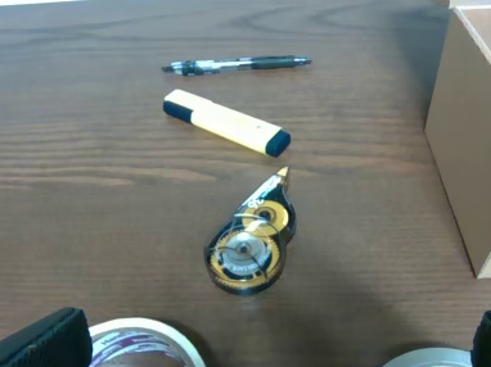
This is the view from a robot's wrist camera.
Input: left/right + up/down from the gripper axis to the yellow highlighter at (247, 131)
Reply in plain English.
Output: The in-plane displacement from the gripper axis to the yellow highlighter at (247, 131) amounts to 2.4 centimeters left and 3.2 centimeters down.
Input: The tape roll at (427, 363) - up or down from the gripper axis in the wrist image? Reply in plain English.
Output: In the gripper's camera frame, the direction toward the tape roll at (427, 363) is down.
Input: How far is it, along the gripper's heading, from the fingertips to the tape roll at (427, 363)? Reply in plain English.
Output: The forward distance from the fingertips along the gripper's pointing direction to the tape roll at (427, 363) is 7.2 centimeters.
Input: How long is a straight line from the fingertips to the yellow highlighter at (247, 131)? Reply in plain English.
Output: Distance from the fingertips to the yellow highlighter at (247, 131): 23.8 centimeters.
